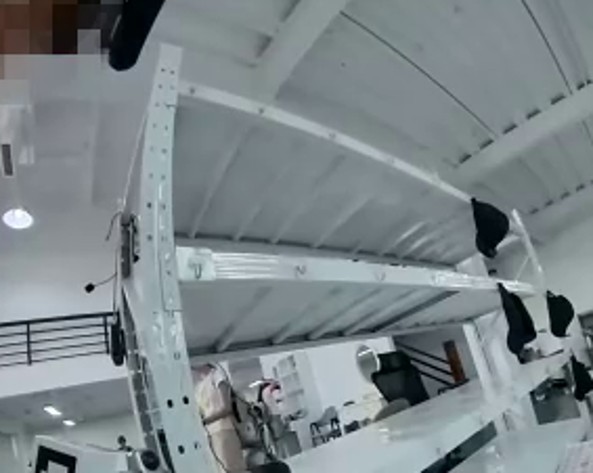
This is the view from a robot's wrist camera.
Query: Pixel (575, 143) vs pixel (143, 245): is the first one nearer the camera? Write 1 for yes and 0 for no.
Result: 0
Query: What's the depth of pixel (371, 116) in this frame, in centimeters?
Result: 218.7
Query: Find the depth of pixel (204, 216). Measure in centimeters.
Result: 112.3
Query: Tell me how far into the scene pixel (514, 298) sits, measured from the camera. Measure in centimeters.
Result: 97.0
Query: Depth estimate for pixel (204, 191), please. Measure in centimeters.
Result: 101.2
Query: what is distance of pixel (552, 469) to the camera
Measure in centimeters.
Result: 66.6
